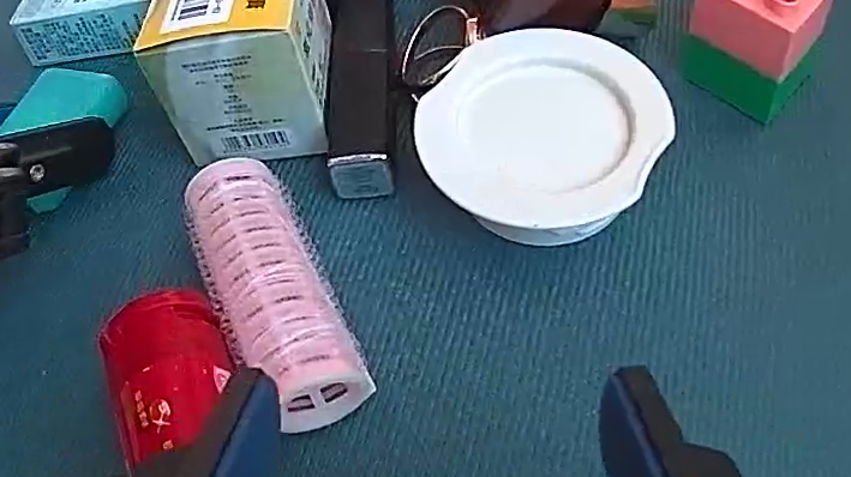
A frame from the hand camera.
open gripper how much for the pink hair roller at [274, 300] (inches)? ~1.0 in
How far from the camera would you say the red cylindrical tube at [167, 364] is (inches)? ~5.9 in
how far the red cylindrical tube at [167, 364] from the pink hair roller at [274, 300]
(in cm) ~2.8 cm
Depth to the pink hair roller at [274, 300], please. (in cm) ~16.1 cm
